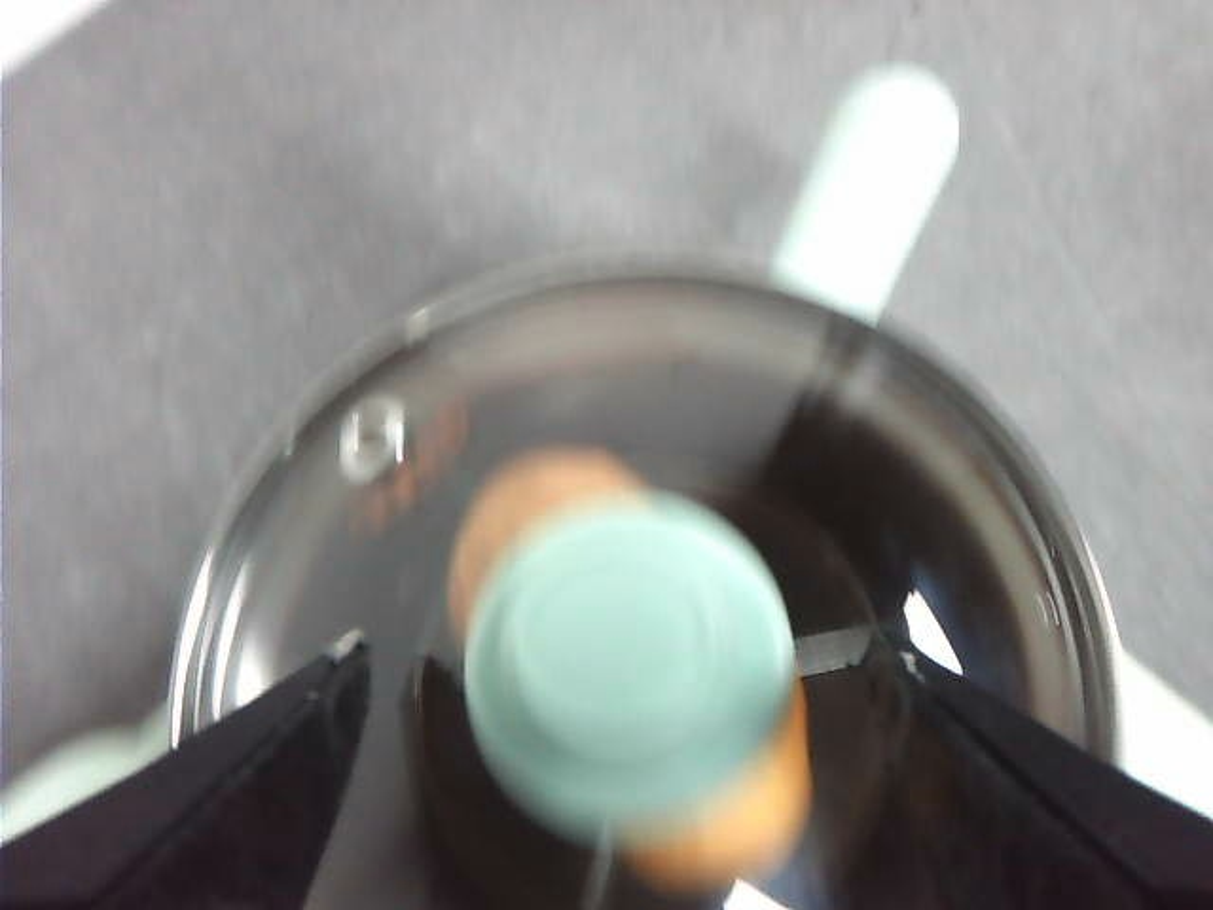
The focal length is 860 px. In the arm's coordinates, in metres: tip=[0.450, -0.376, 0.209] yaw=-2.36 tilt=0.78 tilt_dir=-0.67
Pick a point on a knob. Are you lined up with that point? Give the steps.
Knob: at (630, 656)
Going straight down, the gripper lands at: (627, 663)
Error right in the picture ≈ 0.001 m
Error up in the picture ≈ -0.001 m
Picture right, in the arm's axes = (cos(yaw), sin(yaw)) = (cos(-2.36), sin(-2.36)) = (-0.710, -0.704)
Picture up, in the arm's axes = (-sin(yaw), cos(yaw)) = (0.704, -0.710)
Move = error right · picture right + error up · picture up = 0.001 · (-0.710, -0.704) + (-0.001) · (0.704, -0.710) = (-0.001, 0.000) m
New position = tip + move = (0.450, -0.376) + (-0.001, 0.000) = (0.449, -0.376) m
Length of the move = √((-0.001)² + 0.000²) = 0.001 m
Lined up (within 0.02 m)? 0.001 < 0.02, so yes
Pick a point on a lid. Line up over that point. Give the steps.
Lid: at (624, 382)
Going straight down, the gripper lands at: (627, 663)
Error right in the picture ≈ -0.004 m
Error up in the picture ≈ 0.064 m
Picture right, in the arm's axes = (cos(yaw), sin(yaw)) = (cos(-2.36), sin(-2.36)) = (-0.710, -0.704)
Picture up, in the arm's axes = (-sin(yaw), cos(yaw)) = (0.704, -0.710)
Move = error right · picture right + error up · picture up = -0.004 · (-0.710, -0.704) + 0.064 · (0.704, -0.710) = (0.048, -0.043) m
New position = tip + move = (0.450, -0.376) + (0.048, -0.043) = (0.498, -0.419) m
Length of the move = √(0.048² + (-0.043)²) = 0.064 m
Lined up before moving (within 0.02 m)? 0.064 ≥ 0.02, so no
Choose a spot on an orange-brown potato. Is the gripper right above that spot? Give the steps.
Orange-brown potato: at (541, 497)
Going straight down, the gripper lands at: (627, 663)
Error right in the picture ≈ -0.021 m
Error up in the picture ≈ 0.039 m
Picture right, in the arm's axes = (cos(yaw), sin(yaw)) = (cos(-2.36), sin(-2.36)) = (-0.710, -0.704)
Picture up, in the arm's axes = (-sin(yaw), cos(yaw)) = (0.704, -0.710)
Move = error right · picture right + error up · picture up = -0.021 · (-0.710, -0.704) + 0.039 · (0.704, -0.710) = (0.042, -0.013) m
New position = tip + move = (0.450, -0.376) + (0.042, -0.013) = (0.492, -0.389) m
Length of the move = √(0.042² + (-0.013)²) = 0.044 m
Lined up (within 0.02 m)? 0.044 ≥ 0.02, so no
